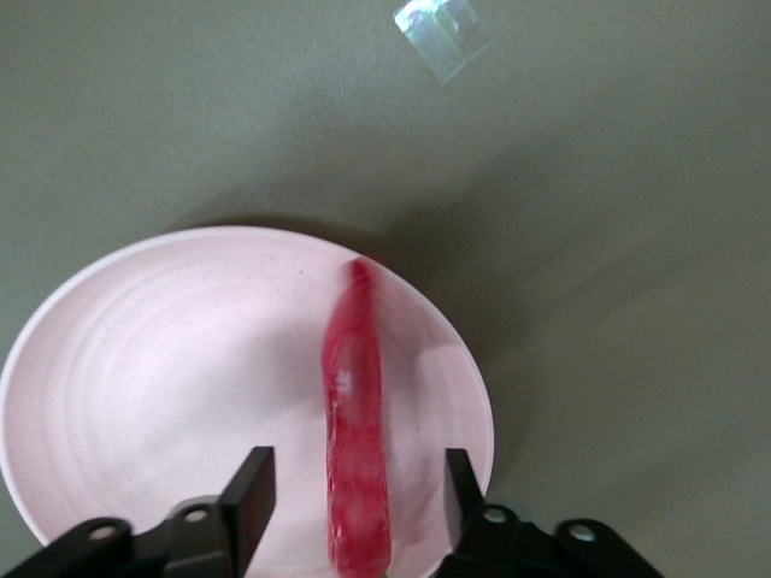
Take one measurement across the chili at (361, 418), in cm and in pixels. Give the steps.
True size ≈ 2.1 cm
Endpoints: (327, 419), (381, 418)
Size in pixels = sqrt((381 - 327)^2 + (419 - 418)^2) = 54 px
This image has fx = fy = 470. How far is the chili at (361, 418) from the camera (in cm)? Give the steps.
Depth = focal length * true size / size in pixels = 470 * 2.1 / 54 = 18.3 cm
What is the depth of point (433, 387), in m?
0.201
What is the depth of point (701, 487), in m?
0.239
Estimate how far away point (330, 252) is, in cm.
17.1
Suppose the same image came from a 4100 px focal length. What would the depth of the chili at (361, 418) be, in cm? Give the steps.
Depth = focal length * true size / size in pixels = 4100 * 2.1 / 54 = 159.4 cm
